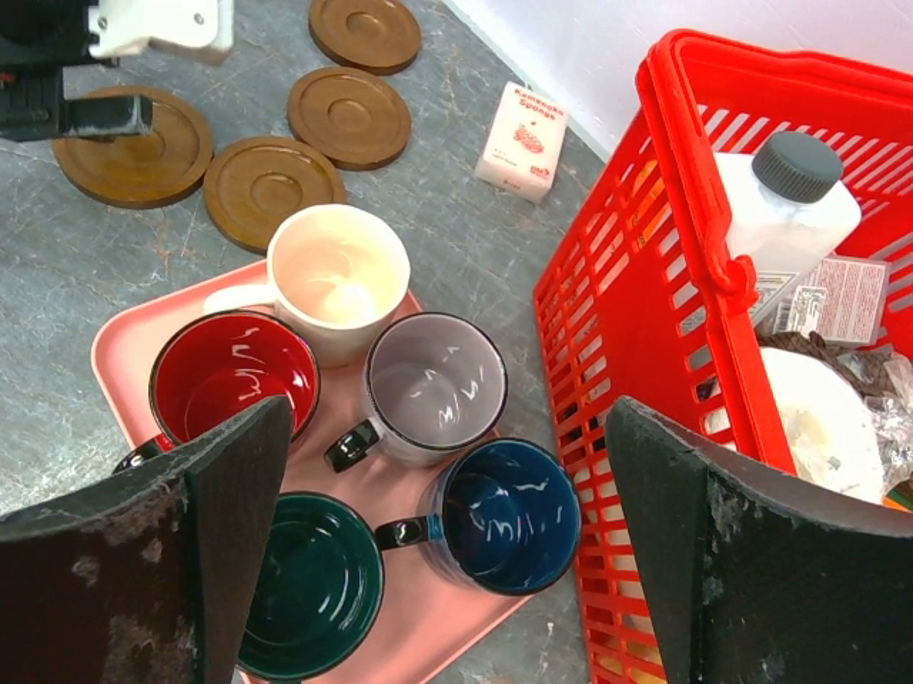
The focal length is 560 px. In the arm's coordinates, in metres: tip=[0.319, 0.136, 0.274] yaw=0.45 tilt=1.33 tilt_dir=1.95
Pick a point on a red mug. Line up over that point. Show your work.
Red mug: at (230, 359)
Where the gripper would land: (352, 506)
Offset right in the picture ≈ -0.078 m
Offset up in the picture ≈ 0.092 m
Picture right, in the arm's axes = (cos(yaw), sin(yaw)) = (cos(0.45), sin(0.45)) = (0.900, 0.435)
Picture up, in the arm's axes = (-sin(yaw), cos(yaw)) = (-0.435, 0.900)
Move = offset right × picture right + offset up × picture up = -0.078 × (0.900, 0.435) + 0.092 × (-0.435, 0.900) = (-0.110, 0.049) m
Goal = tip + move = (0.319, 0.136) + (-0.110, 0.049) = (0.209, 0.185) m
Length of the move = √((-0.110)² + 0.049²) = 0.120 m
Already lined up (within 0.02 m)? 0.120 ≥ 0.02, so no
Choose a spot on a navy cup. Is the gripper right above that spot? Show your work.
Navy cup: at (495, 527)
Where the gripper would land: (352, 506)
Offset right in the picture ≈ 0.113 m
Offset up in the picture ≈ 0.000 m
Picture right, in the arm's axes = (cos(yaw), sin(yaw)) = (cos(0.45), sin(0.45)) = (0.900, 0.435)
Picture up, in the arm's axes = (-sin(yaw), cos(yaw)) = (-0.435, 0.900)
Move = offset right × picture right + offset up × picture up = 0.113 × (0.900, 0.435) + 0.000 × (-0.435, 0.900) = (0.102, 0.049) m
Goal = tip + move = (0.319, 0.136) + (0.102, 0.049) = (0.421, 0.185) m
Length of the move = √(0.102² + 0.049²) = 0.113 m
Lined up (within 0.02 m)? 0.113 ≥ 0.02, so no
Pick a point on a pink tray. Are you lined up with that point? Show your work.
Pink tray: at (430, 620)
Where the gripper would land: (352, 506)
Offset right in the picture ≈ 0.067 m
Offset up in the picture ≈ -0.060 m
Picture right, in the arm's axes = (cos(yaw), sin(yaw)) = (cos(0.45), sin(0.45)) = (0.900, 0.435)
Picture up, in the arm's axes = (-sin(yaw), cos(yaw)) = (-0.435, 0.900)
Move = offset right × picture right + offset up × picture up = 0.067 × (0.900, 0.435) + (-0.060) × (-0.435, 0.900) = (0.086, -0.025) m
Goal = tip + move = (0.319, 0.136) + (0.086, -0.025) = (0.405, 0.111) m
Length of the move = √(0.086² + (-0.025)²) = 0.090 m
Lined up (within 0.02 m)? 0.090 ≥ 0.02, so no
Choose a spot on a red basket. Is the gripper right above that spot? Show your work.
Red basket: at (642, 264)
Where the gripper would land: (352, 506)
Offset right in the picture ≈ 0.139 m
Offset up in the picture ≈ 0.122 m
Picture right, in the arm's axes = (cos(yaw), sin(yaw)) = (cos(0.45), sin(0.45)) = (0.900, 0.435)
Picture up, in the arm's axes = (-sin(yaw), cos(yaw)) = (-0.435, 0.900)
Move = offset right × picture right + offset up × picture up = 0.139 × (0.900, 0.435) + 0.122 × (-0.435, 0.900) = (0.072, 0.170) m
Goal = tip + move = (0.319, 0.136) + (0.072, 0.170) = (0.391, 0.306) m
Length of the move = √(0.072² + 0.170²) = 0.185 m
Lined up (within 0.02 m)? 0.185 ≥ 0.02, so no
